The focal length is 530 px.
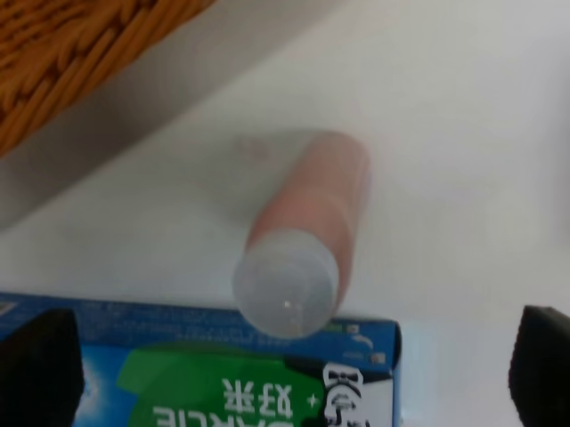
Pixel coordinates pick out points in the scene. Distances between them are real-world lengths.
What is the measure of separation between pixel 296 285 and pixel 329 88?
0.396 feet

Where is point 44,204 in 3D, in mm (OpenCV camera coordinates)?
(-124, -7, 281)

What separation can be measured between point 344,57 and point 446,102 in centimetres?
4.6

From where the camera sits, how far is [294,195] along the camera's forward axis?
0.534ft

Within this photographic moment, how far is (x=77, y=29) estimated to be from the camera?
154 millimetres

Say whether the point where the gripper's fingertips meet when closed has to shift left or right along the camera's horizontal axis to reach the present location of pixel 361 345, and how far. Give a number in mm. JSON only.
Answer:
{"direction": "right", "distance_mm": 30}

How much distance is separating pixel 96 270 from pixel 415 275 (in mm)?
165

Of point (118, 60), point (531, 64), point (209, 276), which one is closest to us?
point (118, 60)

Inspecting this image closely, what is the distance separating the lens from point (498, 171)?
8.82 inches

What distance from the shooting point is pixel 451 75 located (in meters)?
0.217

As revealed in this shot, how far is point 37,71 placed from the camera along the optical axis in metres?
0.159

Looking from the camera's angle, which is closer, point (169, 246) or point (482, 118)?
point (482, 118)

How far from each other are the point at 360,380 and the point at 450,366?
0.194ft

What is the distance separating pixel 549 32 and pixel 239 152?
0.134 metres

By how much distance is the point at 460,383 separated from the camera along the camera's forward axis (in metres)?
0.258

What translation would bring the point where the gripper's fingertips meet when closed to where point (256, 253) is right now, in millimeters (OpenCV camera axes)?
(-12, -21, 18)

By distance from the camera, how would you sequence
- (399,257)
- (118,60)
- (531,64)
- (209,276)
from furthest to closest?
(209,276), (399,257), (531,64), (118,60)

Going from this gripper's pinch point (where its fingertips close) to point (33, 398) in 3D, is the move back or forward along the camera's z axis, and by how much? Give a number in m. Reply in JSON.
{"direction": "back", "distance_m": 0.027}

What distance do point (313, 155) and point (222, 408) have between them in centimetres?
12.1

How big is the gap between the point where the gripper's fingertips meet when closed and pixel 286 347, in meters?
0.122

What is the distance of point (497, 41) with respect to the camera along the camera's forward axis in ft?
0.688

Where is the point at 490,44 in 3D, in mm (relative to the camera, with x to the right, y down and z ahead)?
(80, -67, 210)

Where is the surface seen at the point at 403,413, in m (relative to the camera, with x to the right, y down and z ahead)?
(0.060, 0.098, 0.271)

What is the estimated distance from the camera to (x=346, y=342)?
0.241 m

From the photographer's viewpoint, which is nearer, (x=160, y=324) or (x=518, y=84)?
(x=518, y=84)

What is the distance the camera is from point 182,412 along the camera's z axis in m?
0.248
